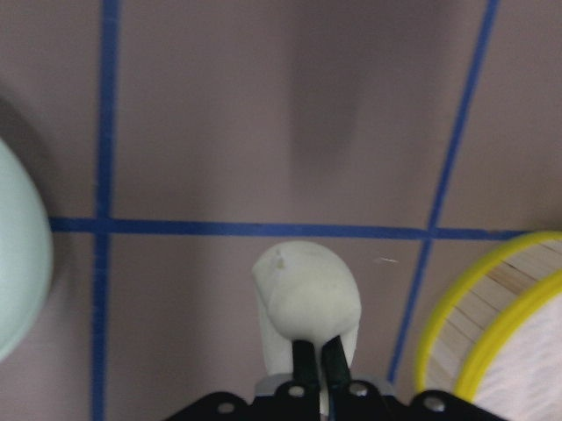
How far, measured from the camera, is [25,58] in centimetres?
21.9

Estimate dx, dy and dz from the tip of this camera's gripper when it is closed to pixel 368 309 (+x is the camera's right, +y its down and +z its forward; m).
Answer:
(0.056, 0.023, 0.172)

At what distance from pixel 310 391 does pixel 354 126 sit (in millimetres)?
203

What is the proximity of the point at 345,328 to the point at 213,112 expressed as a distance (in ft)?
0.525

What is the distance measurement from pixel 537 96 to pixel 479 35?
7.4cm

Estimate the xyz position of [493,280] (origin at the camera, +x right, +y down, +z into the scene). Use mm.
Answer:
(166, 56, 324)

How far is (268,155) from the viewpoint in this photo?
0.888 feet

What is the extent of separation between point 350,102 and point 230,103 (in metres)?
0.081

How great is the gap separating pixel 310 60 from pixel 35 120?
0.166 meters

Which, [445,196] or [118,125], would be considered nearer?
[118,125]

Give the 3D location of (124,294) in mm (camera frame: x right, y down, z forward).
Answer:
(-108, 57, 274)

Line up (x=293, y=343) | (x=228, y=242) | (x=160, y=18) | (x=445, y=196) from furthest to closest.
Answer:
(x=445, y=196) > (x=228, y=242) > (x=160, y=18) > (x=293, y=343)

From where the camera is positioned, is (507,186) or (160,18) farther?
(507,186)

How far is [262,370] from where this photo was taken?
0.324 m

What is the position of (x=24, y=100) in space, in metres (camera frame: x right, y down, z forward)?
(-0.145, -0.061, 0.225)

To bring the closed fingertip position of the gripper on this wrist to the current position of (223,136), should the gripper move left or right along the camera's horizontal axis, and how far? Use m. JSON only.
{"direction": "left", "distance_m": 0.051}

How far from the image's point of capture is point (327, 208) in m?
0.295

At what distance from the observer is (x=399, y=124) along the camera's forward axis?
0.947 ft

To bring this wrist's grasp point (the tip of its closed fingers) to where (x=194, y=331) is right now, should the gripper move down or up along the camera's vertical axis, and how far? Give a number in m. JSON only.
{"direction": "down", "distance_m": 0.031}

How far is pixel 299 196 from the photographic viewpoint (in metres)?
0.286

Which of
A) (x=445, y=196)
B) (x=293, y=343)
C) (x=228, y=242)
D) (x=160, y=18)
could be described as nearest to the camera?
(x=293, y=343)

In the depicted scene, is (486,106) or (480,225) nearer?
(486,106)

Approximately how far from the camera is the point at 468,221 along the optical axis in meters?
0.332

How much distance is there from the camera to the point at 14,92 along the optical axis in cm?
22.2

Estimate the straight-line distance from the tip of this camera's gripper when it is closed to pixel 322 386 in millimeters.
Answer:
24

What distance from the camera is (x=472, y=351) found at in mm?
304

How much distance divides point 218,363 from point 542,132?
314mm
